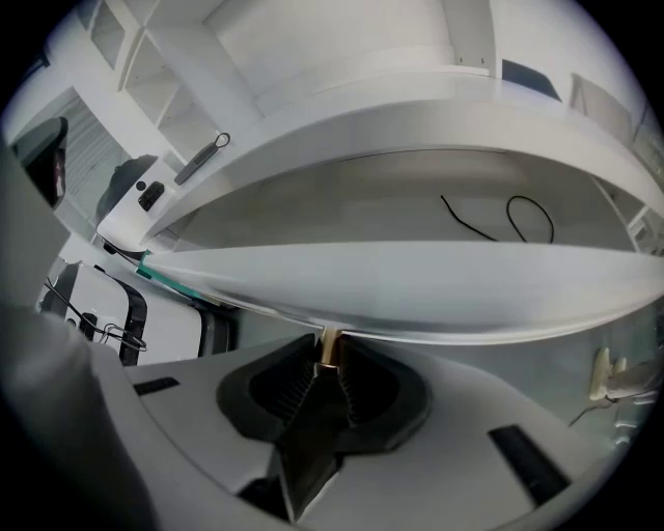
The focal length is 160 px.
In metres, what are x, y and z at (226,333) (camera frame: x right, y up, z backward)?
(-0.685, -0.488, -0.891)

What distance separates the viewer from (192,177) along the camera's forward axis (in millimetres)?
311

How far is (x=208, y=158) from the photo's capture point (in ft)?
0.967

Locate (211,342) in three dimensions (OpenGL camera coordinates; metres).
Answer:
(-0.720, -0.503, -0.764)

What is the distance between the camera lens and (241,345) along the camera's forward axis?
0.868 meters

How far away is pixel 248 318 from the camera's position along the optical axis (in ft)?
3.032

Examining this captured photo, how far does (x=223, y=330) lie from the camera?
87.5cm

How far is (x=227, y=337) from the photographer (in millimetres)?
889

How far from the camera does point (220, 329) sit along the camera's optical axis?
854mm

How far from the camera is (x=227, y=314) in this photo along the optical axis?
0.983 meters

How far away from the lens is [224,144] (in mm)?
292
